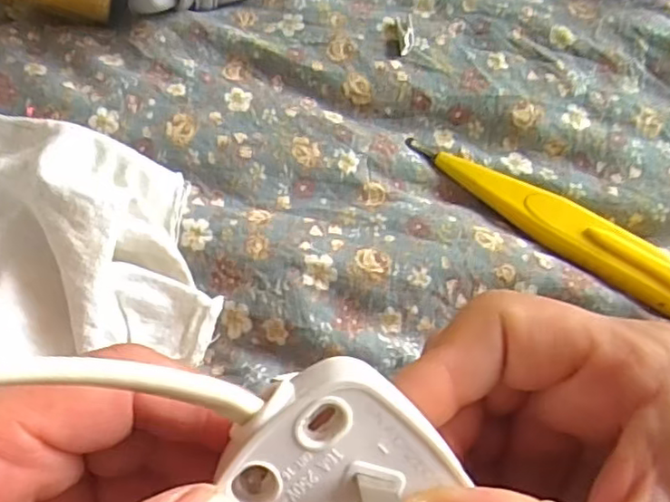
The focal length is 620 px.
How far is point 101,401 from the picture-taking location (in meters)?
0.13

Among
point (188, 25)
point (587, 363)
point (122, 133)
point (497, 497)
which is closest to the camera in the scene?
point (497, 497)

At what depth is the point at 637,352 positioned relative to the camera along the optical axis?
13.7 centimetres

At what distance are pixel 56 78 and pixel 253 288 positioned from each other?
125mm

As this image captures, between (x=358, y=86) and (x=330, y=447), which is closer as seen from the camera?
(x=330, y=447)

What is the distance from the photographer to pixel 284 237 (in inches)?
8.72

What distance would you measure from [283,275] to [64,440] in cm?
10.2

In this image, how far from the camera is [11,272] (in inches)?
8.17

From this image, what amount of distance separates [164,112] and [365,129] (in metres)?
0.08

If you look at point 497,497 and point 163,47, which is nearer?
point 497,497

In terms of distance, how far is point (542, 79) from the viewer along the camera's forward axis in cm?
26.7

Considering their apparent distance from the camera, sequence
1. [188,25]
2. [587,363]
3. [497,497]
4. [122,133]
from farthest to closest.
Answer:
[188,25] → [122,133] → [587,363] → [497,497]

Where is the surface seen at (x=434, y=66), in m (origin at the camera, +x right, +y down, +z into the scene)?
(0.042, -0.078, 0.266)

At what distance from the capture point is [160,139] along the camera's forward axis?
0.24 meters

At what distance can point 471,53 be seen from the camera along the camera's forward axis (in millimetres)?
270

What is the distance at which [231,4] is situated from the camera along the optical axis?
0.29 metres

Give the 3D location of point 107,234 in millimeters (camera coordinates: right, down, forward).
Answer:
(-74, -5, 200)

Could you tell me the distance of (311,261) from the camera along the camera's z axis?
216mm

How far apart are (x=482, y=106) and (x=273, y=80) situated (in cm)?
8.8

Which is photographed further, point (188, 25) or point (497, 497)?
point (188, 25)

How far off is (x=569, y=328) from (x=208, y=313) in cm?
11.8

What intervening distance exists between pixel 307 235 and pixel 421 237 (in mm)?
42

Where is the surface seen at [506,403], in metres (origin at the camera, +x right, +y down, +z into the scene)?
(0.045, 0.040, 0.163)
